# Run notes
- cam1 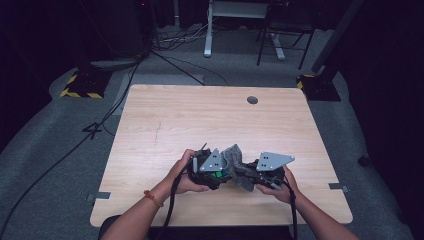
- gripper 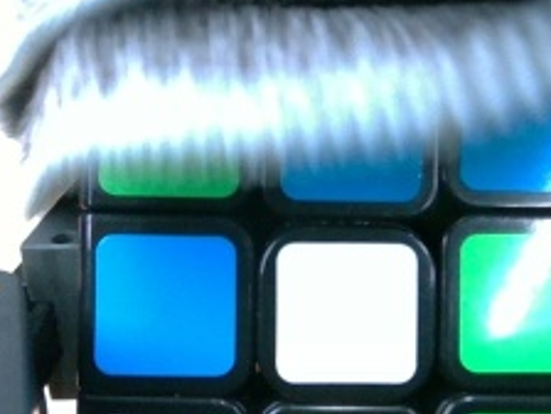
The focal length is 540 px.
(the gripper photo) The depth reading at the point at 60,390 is 3.1 in.
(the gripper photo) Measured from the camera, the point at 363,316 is 2.9 in away.
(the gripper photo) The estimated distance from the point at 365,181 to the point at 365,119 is 0.6 in.
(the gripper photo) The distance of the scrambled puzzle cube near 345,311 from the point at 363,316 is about 0.1 in.
